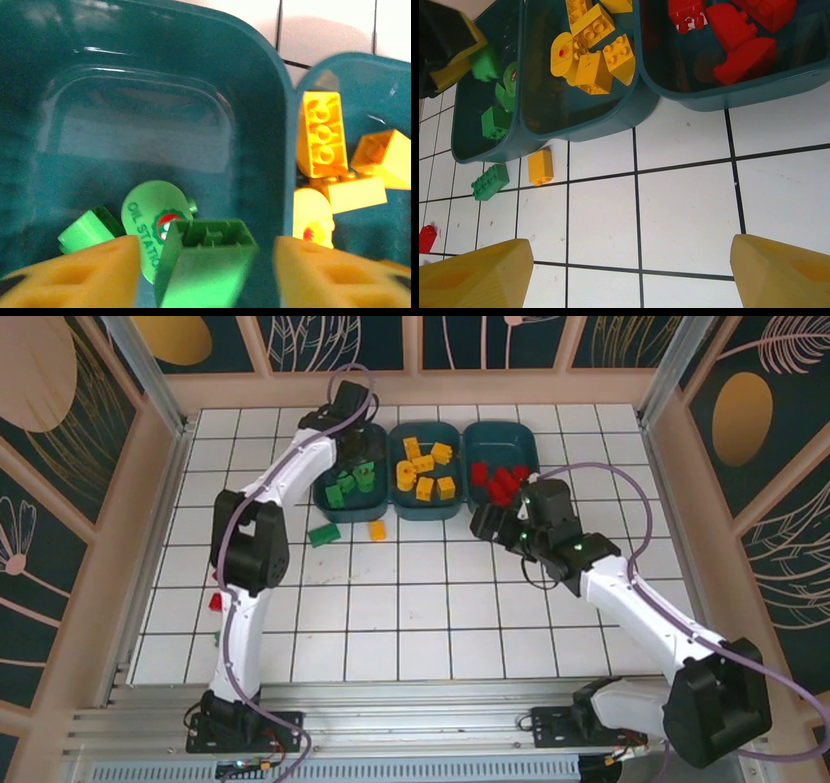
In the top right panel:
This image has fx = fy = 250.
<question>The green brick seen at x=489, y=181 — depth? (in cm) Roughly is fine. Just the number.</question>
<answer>38</answer>
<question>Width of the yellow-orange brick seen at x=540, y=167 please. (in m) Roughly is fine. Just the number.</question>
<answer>0.03</answer>
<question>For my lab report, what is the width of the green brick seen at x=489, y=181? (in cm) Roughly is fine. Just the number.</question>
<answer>4</answer>
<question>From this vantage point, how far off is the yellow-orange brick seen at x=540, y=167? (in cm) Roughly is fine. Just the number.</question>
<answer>34</answer>
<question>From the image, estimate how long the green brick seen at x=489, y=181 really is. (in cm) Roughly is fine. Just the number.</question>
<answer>7</answer>
